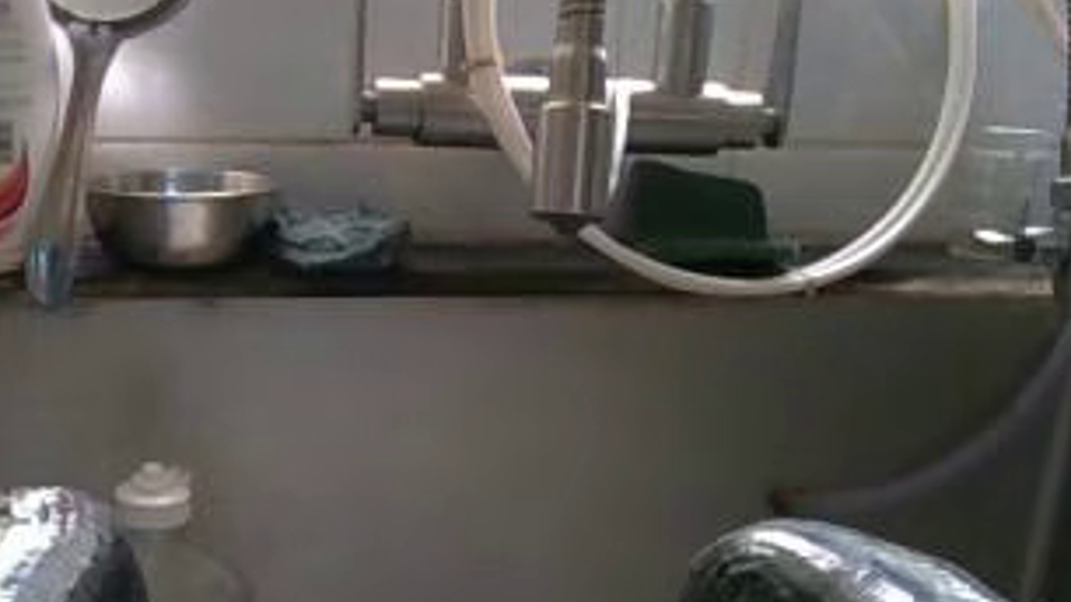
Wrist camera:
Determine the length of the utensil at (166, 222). Roughly 7.4 centimeters
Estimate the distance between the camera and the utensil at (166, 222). Roughly 58.3 centimeters
